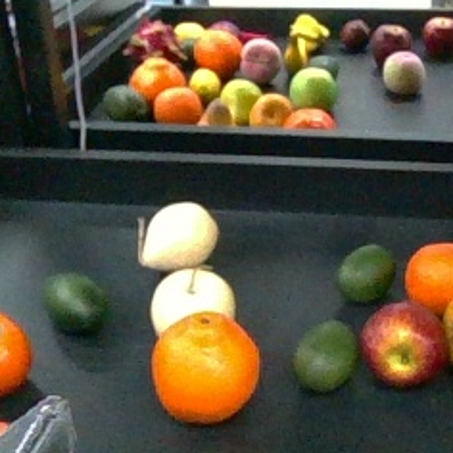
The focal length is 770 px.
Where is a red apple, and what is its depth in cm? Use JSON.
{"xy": [402, 334], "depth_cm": 72.9}
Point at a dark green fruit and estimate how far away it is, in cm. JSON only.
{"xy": [325, 357], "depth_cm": 72.8}
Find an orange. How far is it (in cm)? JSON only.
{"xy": [206, 357], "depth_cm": 67.0}
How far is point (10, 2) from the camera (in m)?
1.026
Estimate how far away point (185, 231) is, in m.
0.906
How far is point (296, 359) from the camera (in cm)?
74.3
